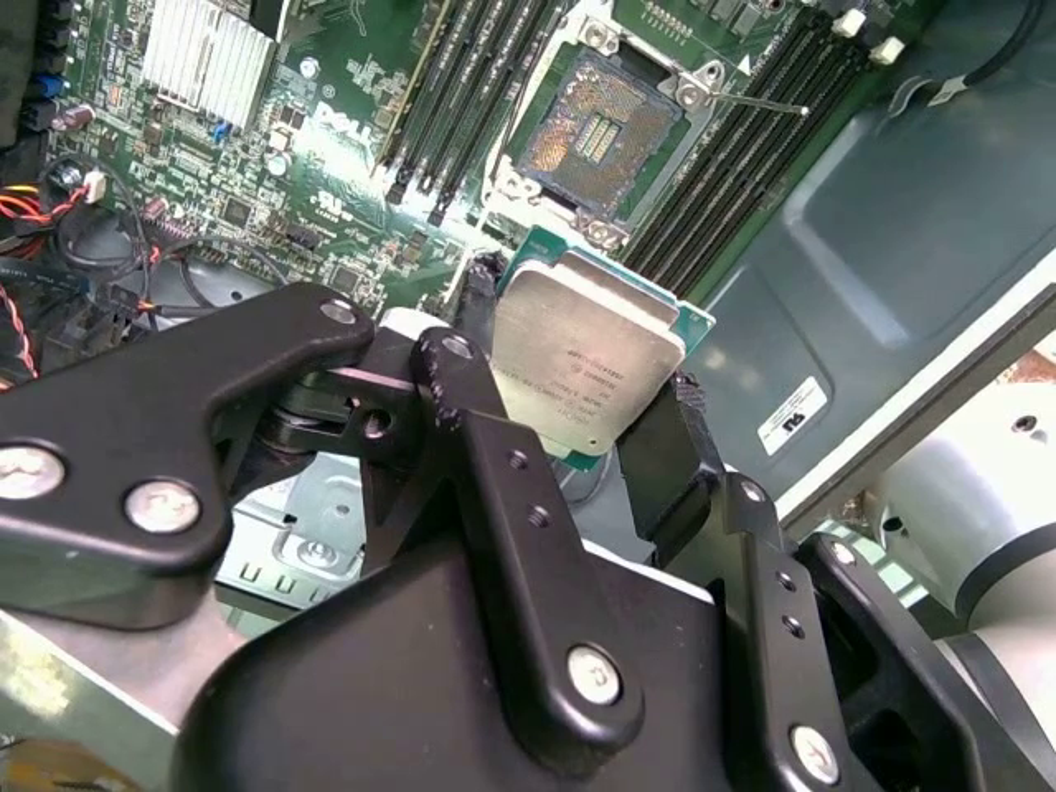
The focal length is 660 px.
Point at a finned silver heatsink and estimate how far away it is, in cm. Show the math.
Location: (207, 61)
Opposite edges: (150, 36), (263, 79)
Span in pixels = sqrt((263 - 150)^2 + (79 - 36)^2) = 121 px
Real span ≈ 4.6 cm
Distance from the camera = focal length * real span / span in pixels = 660 * 4.6 / 121 = 25.1 cm
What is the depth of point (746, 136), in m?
0.284
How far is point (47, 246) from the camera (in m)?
0.304
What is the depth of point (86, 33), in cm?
26.7
